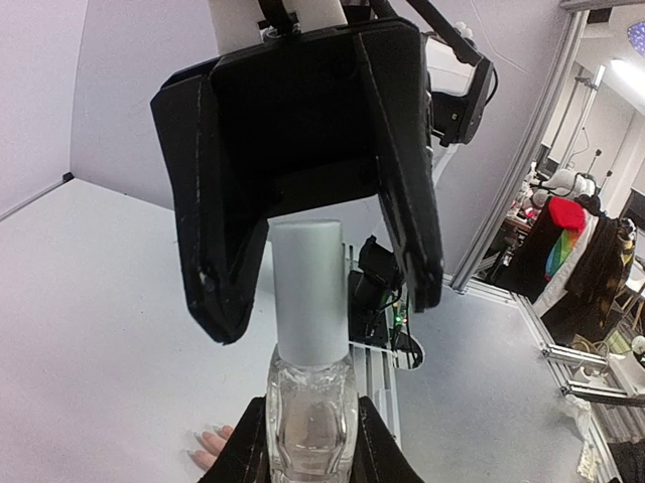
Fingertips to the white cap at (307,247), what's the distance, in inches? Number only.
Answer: 2.2
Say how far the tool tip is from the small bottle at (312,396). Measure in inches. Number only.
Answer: 1.2
